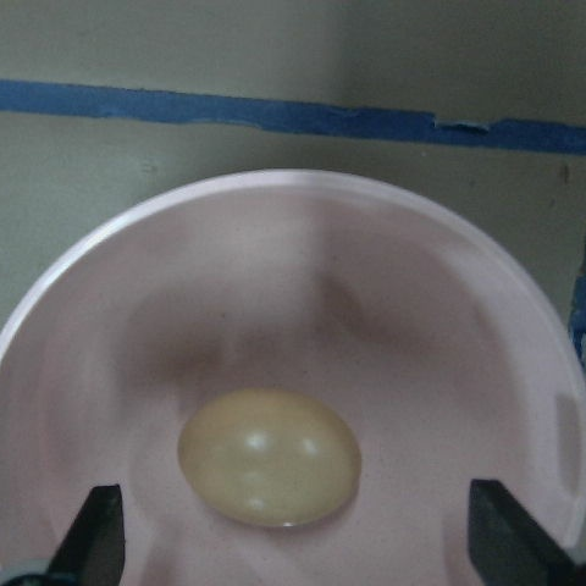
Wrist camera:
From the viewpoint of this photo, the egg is 16 cm away.
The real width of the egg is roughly 6 cm.
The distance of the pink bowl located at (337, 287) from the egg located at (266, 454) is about 6 cm.
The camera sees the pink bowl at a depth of 18 cm.
